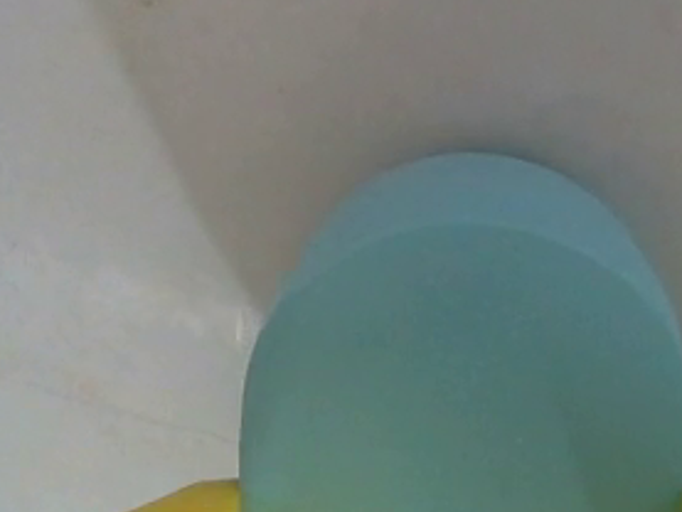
As far as I can tell, point (466, 508) is 85 mm from the camera.
Going straight from point (422, 183) to point (279, 456) covers 28 mm.
In camera coordinates, point (422, 183) has a depth of 91 mm.
Point (279, 456) sits 87 mm from the camera.
